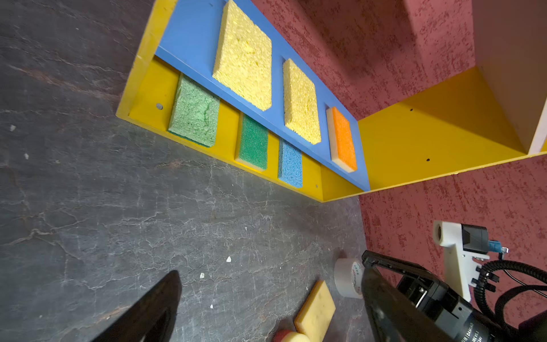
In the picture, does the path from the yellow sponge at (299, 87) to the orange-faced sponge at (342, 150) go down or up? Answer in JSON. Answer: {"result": "down"}
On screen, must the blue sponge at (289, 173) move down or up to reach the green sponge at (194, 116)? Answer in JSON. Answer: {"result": "up"}
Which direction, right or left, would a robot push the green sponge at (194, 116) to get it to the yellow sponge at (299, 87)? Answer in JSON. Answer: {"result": "right"}
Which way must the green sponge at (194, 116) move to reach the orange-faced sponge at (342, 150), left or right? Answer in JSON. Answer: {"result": "right"}
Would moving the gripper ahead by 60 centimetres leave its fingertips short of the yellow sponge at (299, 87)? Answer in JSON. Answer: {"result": false}
